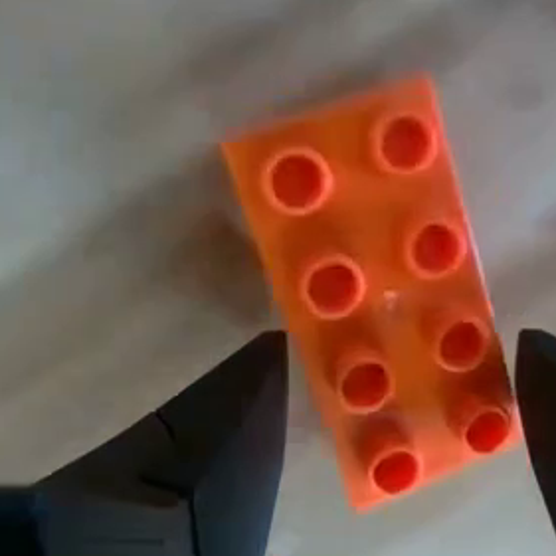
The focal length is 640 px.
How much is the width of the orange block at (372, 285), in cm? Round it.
Probably around 3 cm.
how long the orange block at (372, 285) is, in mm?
around 61 mm
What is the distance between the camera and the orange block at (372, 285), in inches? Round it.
Roughly 4 in from the viewpoint.
